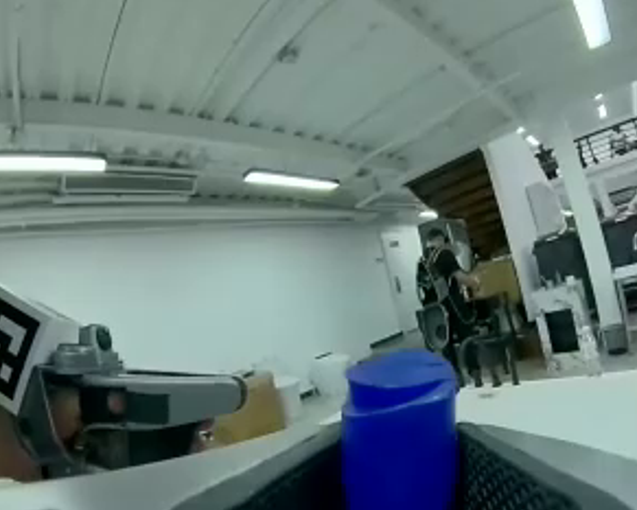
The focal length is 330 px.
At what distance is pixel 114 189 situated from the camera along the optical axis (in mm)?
3063

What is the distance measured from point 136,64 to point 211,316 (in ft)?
9.189

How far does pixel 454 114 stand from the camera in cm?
326.2

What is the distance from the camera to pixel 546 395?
3.602ft

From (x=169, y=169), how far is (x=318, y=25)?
1.943m

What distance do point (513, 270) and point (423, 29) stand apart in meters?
2.872

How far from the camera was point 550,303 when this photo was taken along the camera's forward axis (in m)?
2.548

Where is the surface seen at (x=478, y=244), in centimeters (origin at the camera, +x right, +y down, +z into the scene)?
(268.1, -20.6, 516.3)

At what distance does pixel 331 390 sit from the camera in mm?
4167

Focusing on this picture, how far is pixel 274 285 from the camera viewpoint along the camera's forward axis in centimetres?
462.5

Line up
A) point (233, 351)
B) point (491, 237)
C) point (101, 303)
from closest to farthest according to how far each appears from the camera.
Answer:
point (101, 303) → point (233, 351) → point (491, 237)

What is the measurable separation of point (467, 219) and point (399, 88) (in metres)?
2.963

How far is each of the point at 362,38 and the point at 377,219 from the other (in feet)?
13.384

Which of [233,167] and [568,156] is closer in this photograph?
[568,156]

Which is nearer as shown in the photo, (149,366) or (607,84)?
(607,84)

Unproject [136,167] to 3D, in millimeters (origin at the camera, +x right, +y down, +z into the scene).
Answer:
(-1640, -770, 2905)

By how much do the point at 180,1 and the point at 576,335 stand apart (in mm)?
3861

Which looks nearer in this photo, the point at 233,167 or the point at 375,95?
the point at 375,95

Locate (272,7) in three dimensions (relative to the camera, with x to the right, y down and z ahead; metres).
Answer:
(-0.339, -1.450, 1.768)

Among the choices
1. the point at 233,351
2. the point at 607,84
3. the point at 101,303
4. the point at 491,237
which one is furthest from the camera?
the point at 491,237

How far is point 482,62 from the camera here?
2.367 metres

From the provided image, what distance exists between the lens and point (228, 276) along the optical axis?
429.1 centimetres

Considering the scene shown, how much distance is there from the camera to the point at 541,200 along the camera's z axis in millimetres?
4090
